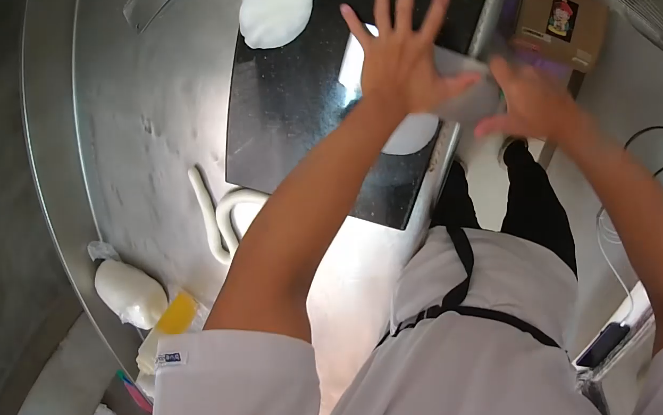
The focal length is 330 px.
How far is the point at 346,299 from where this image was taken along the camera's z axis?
2.025 ft

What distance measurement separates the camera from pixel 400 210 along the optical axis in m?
0.48

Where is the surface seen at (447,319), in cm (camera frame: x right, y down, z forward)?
(13.2, 13.1, 34.7)

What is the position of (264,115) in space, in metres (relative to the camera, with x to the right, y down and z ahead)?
(-0.102, -0.134, 0.465)

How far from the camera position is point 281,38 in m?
0.40

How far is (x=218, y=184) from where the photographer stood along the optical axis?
0.56 m

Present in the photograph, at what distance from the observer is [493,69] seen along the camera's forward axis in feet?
1.08

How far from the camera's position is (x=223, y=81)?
1.483 ft

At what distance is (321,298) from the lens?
2.095ft

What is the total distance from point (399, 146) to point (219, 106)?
0.28 metres

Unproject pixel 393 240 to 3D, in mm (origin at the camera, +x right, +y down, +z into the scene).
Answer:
(104, 55, 536)

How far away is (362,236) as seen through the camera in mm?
553

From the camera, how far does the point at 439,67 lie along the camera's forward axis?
0.36m
